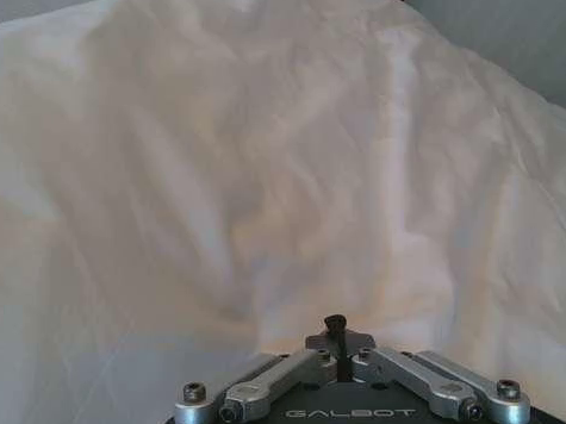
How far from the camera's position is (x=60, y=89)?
0.208 metres

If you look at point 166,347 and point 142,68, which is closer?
point 166,347

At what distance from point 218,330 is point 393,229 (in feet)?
0.567

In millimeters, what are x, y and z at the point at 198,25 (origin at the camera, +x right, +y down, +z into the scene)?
(-67, -148, 384)

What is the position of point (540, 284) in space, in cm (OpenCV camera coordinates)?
(20.3, 5.7, 35.6)

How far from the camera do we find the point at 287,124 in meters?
0.359

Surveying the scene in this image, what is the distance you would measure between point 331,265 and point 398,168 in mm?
167

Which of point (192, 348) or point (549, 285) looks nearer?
point (192, 348)

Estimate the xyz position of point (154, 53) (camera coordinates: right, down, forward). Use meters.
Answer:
(-0.082, -0.101, 0.310)

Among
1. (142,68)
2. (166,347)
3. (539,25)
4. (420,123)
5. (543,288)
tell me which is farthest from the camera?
(539,25)

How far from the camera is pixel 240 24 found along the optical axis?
0.448 metres

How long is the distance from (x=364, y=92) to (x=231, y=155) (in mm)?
273

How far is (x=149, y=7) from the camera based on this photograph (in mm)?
357

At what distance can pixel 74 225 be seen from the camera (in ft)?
0.527

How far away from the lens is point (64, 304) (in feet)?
0.466

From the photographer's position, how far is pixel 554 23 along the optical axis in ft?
10.019

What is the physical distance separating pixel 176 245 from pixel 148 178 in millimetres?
34

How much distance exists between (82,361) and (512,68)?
143.73 inches

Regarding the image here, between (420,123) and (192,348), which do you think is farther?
(420,123)

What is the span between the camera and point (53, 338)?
0.440 feet

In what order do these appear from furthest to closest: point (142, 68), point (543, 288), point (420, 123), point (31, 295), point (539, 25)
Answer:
point (539, 25)
point (420, 123)
point (543, 288)
point (142, 68)
point (31, 295)

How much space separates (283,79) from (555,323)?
291mm

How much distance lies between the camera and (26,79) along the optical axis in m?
0.203
